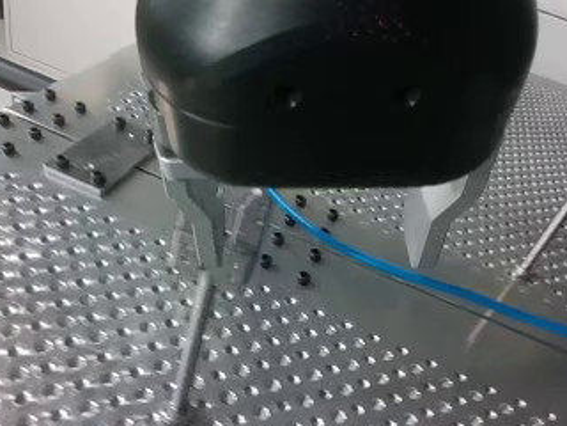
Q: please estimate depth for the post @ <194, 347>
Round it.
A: Approximately 25 centimetres.
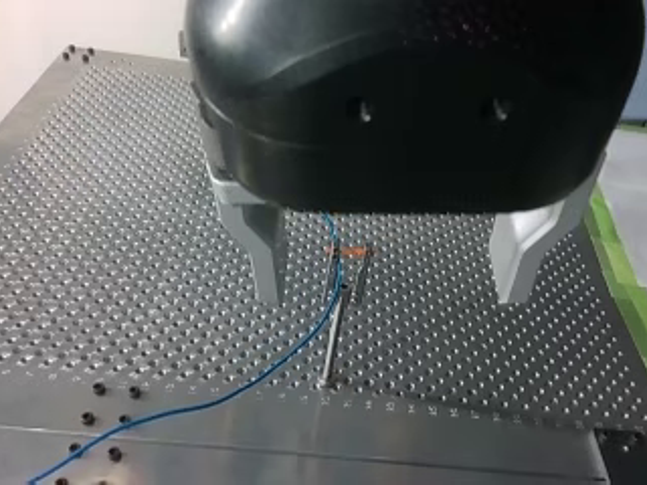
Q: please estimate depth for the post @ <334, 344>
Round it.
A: Approximately 54 centimetres.
